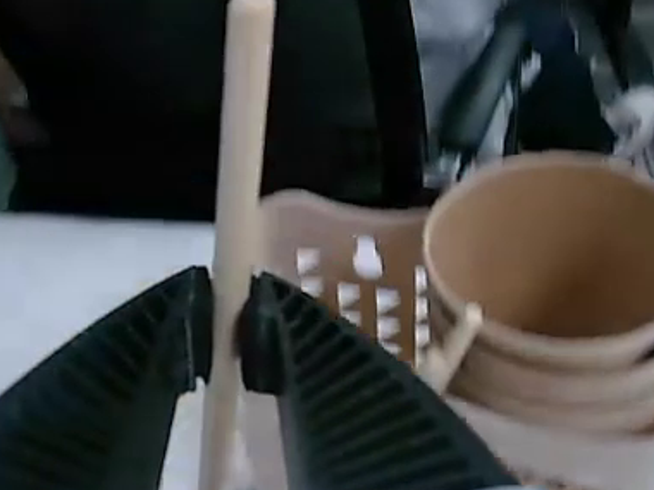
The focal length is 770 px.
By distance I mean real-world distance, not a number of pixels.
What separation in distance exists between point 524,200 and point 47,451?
210 mm

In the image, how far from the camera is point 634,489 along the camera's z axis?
0.253m

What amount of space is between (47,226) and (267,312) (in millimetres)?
455

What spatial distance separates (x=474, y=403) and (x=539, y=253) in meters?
0.064

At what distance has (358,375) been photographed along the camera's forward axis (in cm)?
10.8

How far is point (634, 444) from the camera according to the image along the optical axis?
237mm

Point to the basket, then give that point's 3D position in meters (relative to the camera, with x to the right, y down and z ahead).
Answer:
(369, 245), at (0.016, 0.000, 0.306)

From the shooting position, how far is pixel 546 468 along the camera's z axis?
0.249 metres

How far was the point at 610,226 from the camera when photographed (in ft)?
0.866

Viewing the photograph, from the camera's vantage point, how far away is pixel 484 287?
11.20 inches

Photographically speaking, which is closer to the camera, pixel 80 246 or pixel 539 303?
pixel 539 303

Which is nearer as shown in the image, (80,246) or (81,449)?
(81,449)

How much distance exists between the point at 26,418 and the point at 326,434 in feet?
0.120

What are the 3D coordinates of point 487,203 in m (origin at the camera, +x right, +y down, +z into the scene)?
(0.054, -0.014, 0.268)

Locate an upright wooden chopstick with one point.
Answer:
(246,112)

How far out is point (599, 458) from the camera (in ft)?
0.794

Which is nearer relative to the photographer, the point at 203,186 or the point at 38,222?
the point at 38,222

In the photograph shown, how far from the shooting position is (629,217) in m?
0.257

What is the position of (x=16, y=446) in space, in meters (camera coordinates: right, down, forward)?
(-0.036, 0.023, 0.089)
